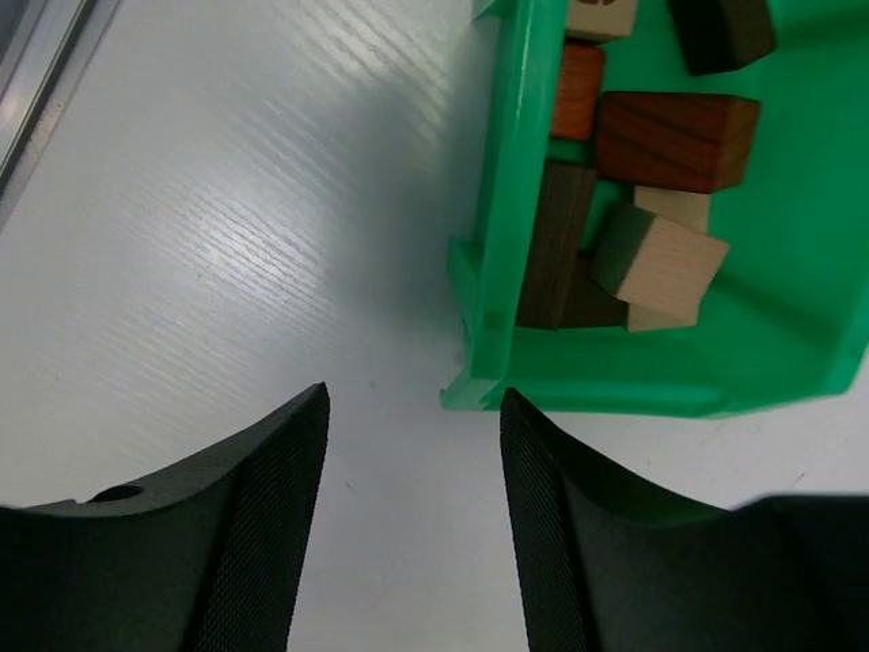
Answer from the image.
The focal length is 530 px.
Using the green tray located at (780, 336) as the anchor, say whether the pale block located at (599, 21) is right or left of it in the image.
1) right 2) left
2
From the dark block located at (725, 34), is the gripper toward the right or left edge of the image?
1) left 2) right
1
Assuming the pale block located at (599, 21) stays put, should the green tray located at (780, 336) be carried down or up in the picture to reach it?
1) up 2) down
1
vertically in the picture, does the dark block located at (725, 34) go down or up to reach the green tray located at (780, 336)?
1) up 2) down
2
